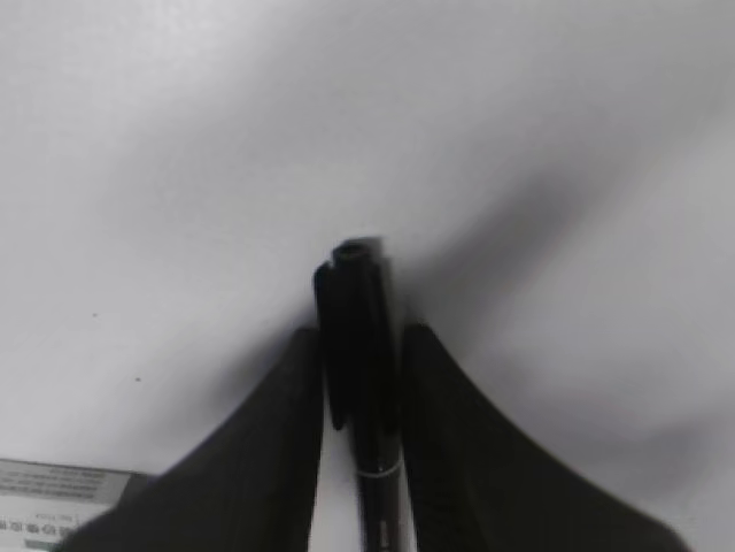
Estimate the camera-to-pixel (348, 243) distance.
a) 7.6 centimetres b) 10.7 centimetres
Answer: b) 10.7 centimetres
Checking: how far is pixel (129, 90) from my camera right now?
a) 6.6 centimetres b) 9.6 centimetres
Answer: b) 9.6 centimetres
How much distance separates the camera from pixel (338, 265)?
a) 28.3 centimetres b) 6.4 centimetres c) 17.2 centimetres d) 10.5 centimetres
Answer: d) 10.5 centimetres
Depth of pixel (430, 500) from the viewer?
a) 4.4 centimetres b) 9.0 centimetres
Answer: b) 9.0 centimetres
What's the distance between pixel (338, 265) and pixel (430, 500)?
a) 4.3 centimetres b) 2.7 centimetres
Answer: a) 4.3 centimetres
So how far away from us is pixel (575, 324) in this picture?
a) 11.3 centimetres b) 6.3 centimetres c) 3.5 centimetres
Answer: a) 11.3 centimetres
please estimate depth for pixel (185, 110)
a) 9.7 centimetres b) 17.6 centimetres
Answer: a) 9.7 centimetres
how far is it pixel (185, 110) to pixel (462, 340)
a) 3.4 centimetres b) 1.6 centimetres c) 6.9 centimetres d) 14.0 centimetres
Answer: c) 6.9 centimetres
